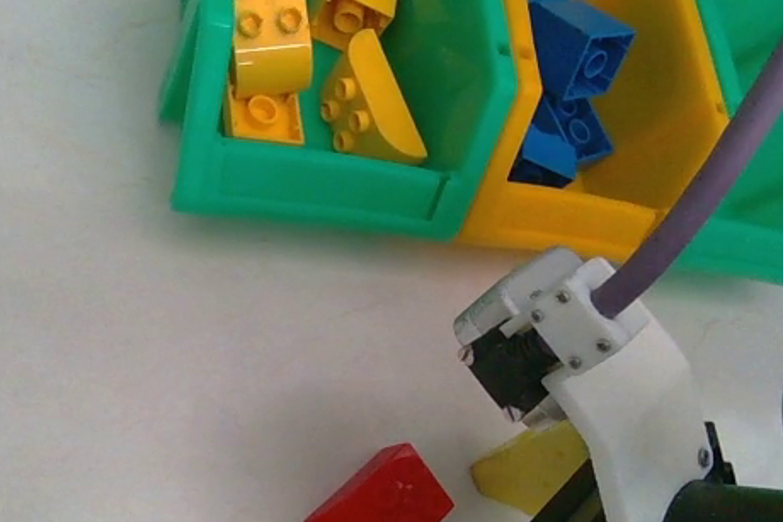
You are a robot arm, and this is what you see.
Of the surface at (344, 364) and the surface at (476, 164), the surface at (476, 164) is higher.
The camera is 24.2 centimeters above the tabletop.
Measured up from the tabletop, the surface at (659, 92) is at 5.8 centimeters.
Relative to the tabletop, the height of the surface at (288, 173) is 4.1 centimeters.
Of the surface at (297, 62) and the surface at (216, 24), the surface at (216, 24) is higher.
